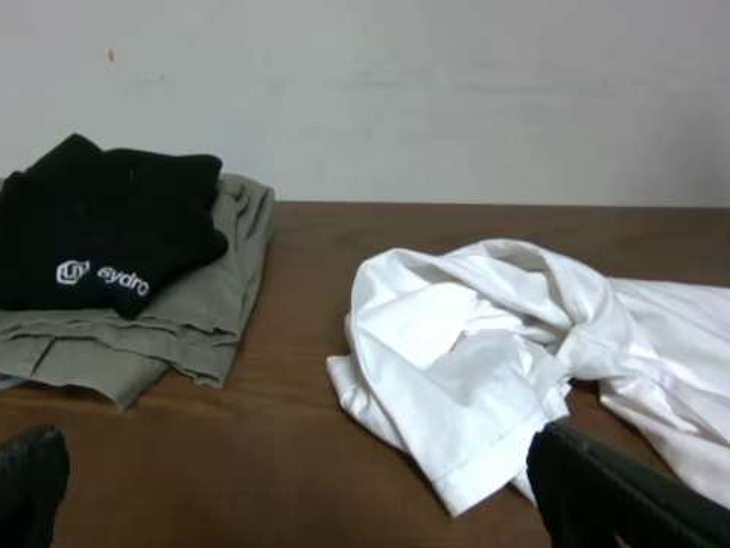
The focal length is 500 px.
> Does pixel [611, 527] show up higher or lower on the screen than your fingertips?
lower
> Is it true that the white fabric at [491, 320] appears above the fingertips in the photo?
yes
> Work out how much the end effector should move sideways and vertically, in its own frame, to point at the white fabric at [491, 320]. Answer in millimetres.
135 mm right and 111 mm down
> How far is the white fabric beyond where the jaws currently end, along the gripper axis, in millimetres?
~231 mm
